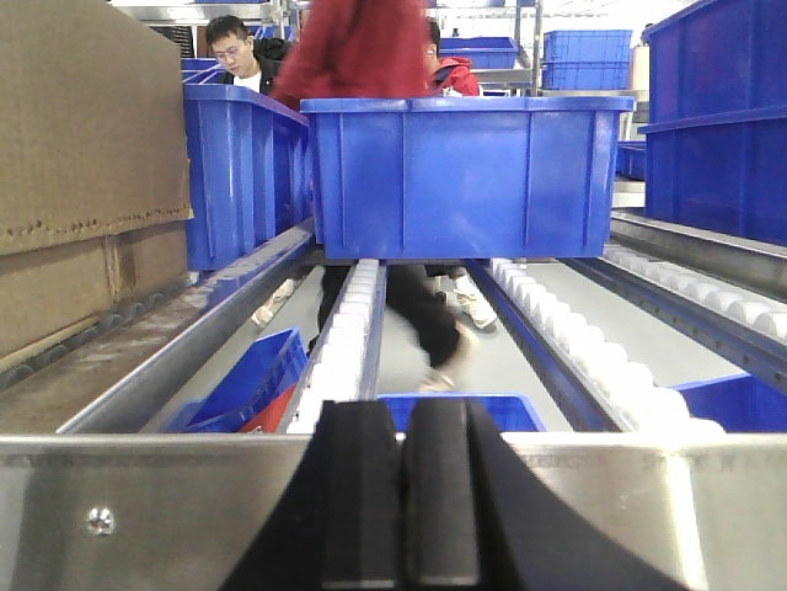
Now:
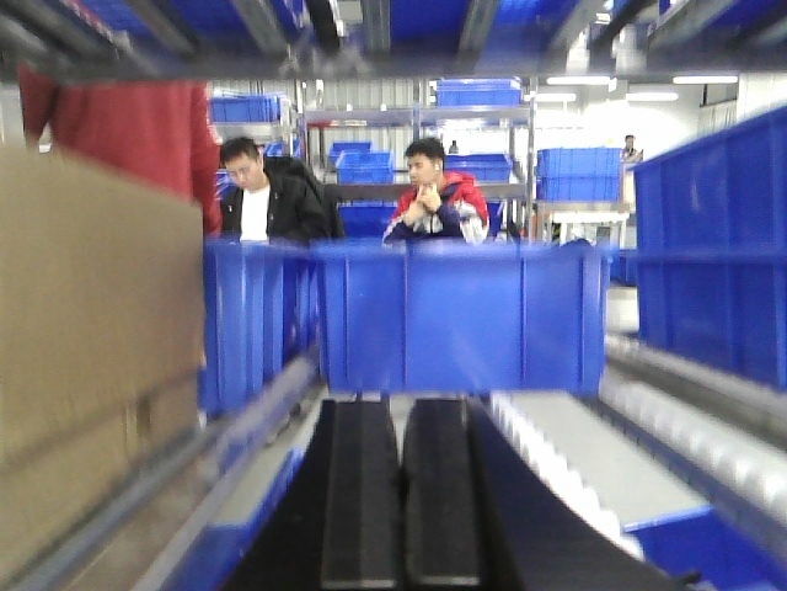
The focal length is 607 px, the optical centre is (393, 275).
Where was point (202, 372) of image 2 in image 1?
[191, 228]
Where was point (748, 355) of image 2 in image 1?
[758, 221]
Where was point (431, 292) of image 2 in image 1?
[430, 152]
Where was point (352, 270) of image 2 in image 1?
[347, 124]
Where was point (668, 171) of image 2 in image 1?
[687, 30]
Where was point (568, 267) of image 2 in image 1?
[578, 125]
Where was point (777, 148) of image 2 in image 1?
out of view
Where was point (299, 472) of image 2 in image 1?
on the gripper
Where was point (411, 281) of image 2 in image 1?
[410, 140]
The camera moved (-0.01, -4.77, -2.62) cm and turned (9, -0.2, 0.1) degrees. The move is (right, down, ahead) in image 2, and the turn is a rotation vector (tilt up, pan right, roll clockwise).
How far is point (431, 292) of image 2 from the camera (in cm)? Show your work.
In image 1: (430, 152)
Lens distortion: small
With the camera's turn undone = (430, 152) rotated by (-9, 0.2, -0.1) degrees = (431, 249)
Parallax in y = 249 − 292 = -43 px
Pixels from centre = 249 − 275 = -26 px
Depth = (focal length × move down − pixels from centre × move ahead) / parallax = (607 × (-4.77) − (-26) × (-2.62)) / (-43) = (-2895.39 − 68.12) / (-43) = -2963.51 / (-43) = 68.9 cm
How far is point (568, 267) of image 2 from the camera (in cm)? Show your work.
In image 1: (578, 125)
Lens distortion: small
With the camera's turn undone = (578, 125) rotated by (-9, 0.2, -0.1) degrees = (575, 223)
Parallax in y = 223 − 267 = -44 px
Pixels from centre = 223 − 275 = -52 px
Depth = (focal length × move down − pixels from centre × move ahead) / parallax = (607 × (-4.77) − (-52) × (-2.62)) / (-44) = (-2895.39 − 136.24) / (-44) = -3031.63 / (-44) = 68.9 cm
